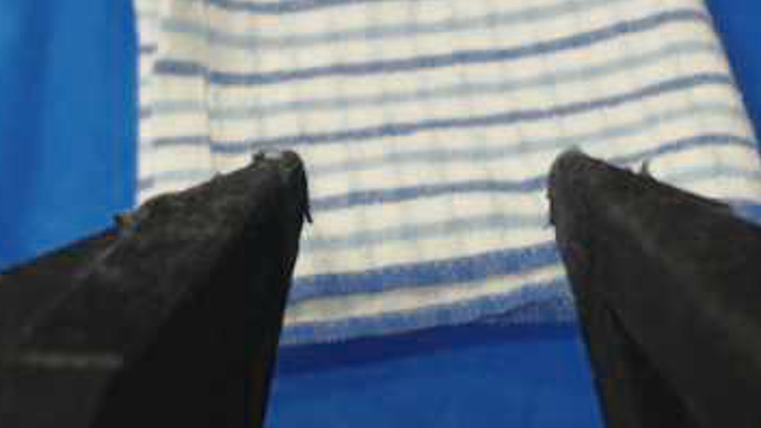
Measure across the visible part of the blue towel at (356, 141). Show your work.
Physical size: about 18.6 cm
Edges: (136, 160), (743, 109)
Apparent size = sqrt((743 - 136)^2 + (160 - 109)^2) = 609 px
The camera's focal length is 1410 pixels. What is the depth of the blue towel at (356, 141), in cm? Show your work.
Depth = focal length * physical size / apparent size = 1410 * 18.6 / 609 = 43.1 cm
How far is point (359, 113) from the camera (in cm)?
43.3
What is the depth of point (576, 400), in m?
0.376
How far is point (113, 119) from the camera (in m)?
0.433
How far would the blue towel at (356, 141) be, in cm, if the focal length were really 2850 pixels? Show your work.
Depth = focal length * physical size / apparent size = 2850 * 18.6 / 609 = 87.0 cm
